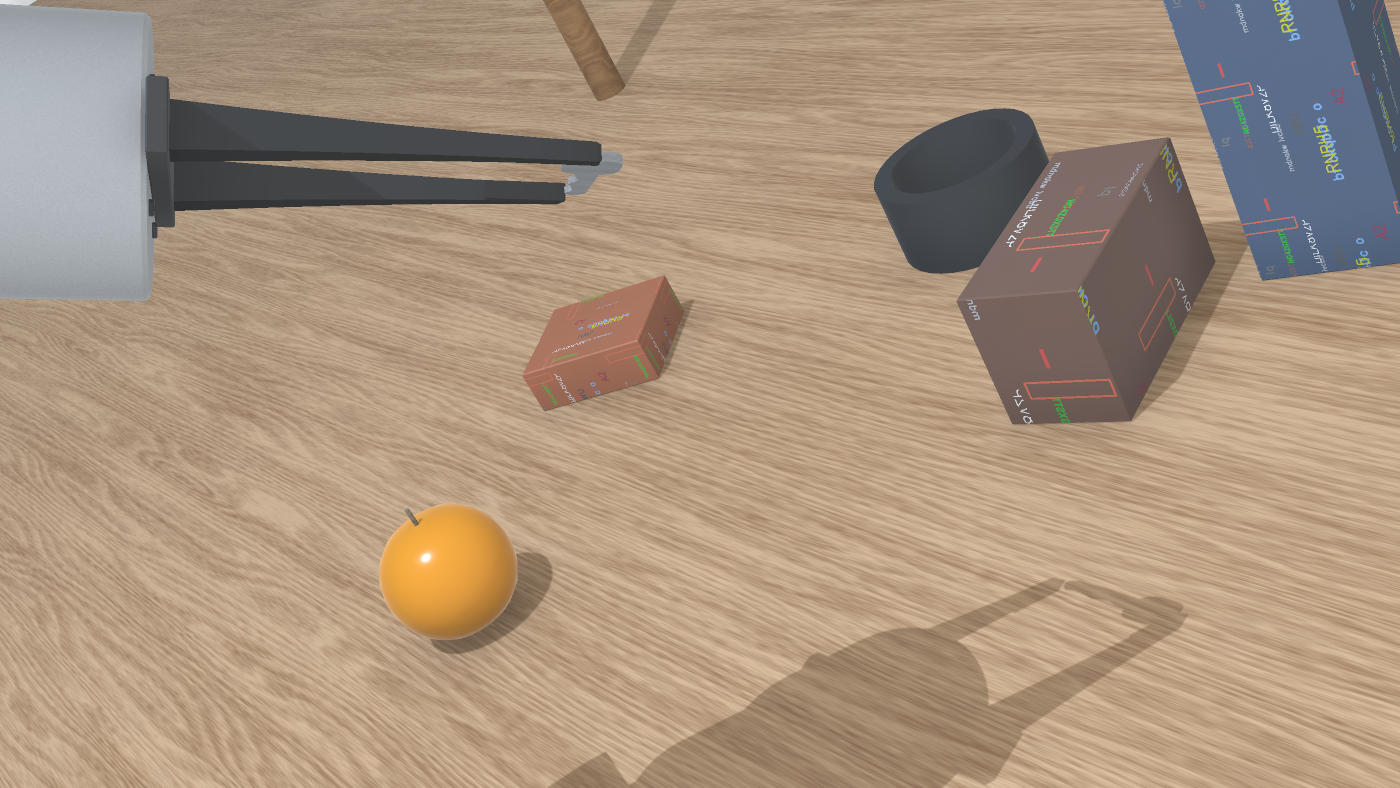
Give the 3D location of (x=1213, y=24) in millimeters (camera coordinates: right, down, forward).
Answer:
(226, -163, 776)

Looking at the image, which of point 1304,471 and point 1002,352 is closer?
point 1304,471

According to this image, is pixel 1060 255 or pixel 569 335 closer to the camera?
pixel 1060 255

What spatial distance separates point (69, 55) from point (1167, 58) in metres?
0.772

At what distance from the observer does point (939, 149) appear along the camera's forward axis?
1041 mm

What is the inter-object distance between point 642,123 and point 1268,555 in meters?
0.824

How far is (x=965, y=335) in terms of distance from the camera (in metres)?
0.934

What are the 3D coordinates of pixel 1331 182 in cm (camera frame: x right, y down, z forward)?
(28.7, -9.6, 80.1)

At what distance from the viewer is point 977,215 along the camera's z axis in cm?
96.9

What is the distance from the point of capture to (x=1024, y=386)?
0.827 m

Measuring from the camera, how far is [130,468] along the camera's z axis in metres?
1.317

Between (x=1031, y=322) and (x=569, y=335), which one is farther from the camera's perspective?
(x=569, y=335)

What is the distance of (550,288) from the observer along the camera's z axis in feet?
4.051

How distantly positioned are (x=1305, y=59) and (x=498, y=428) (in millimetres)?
535

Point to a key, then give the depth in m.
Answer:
(591, 172), 0.550 m

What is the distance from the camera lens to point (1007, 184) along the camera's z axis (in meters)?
0.966

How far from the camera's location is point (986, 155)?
1040 mm

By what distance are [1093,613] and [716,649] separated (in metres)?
0.181
